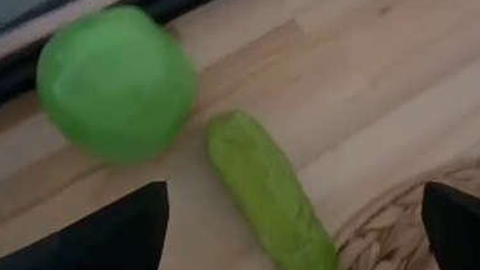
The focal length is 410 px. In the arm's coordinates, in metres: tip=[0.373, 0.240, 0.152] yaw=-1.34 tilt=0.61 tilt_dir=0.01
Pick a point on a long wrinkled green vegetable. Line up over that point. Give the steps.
Long wrinkled green vegetable: at (246, 156)
Spot straight below the gripper: (252, 220)
Error right in the image ≈ -0.004 m
Error up in the image ≈ 0.036 m
Image right, in the arm's axes = (cos(yaw), sin(yaw)) = (cos(-1.34), sin(-1.34)) = (0.229, -0.973)
Image up, in the arm's axes = (-sin(yaw), cos(yaw)) = (0.973, 0.229)
Move = error right · image right + error up · image up = -0.004 · (0.229, -0.973) + 0.036 · (0.973, 0.229) = (0.034, 0.012) m
Target = tip + move = (0.373, 0.240) + (0.034, 0.012) = (0.407, 0.252) m
Length of the move = √(0.034² + 0.012²) = 0.036 m
Lined up to begin with (within 0.02 m)? 0.036 ≥ 0.02, so no
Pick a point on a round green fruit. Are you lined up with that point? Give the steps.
Round green fruit: at (116, 75)
Spot straight below the gripper: (252, 220)
Error right in the image ≈ -0.070 m
Error up in the image ≈ 0.066 m
Image right, in the arm's axes = (cos(yaw), sin(yaw)) = (cos(-1.34), sin(-1.34)) = (0.229, -0.973)
Image up, in the arm's axes = (-sin(yaw), cos(yaw)) = (0.973, 0.229)
Move = error right · image right + error up · image up = -0.070 · (0.229, -0.973) + 0.066 · (0.973, 0.229) = (0.048, 0.083) m
Target = tip + move = (0.373, 0.240) + (0.048, 0.083) = (0.421, 0.323) m
Length of the move = √(0.048² + 0.083²) = 0.096 m
Lined up (within 0.02 m)? 0.096 ≥ 0.02, so no
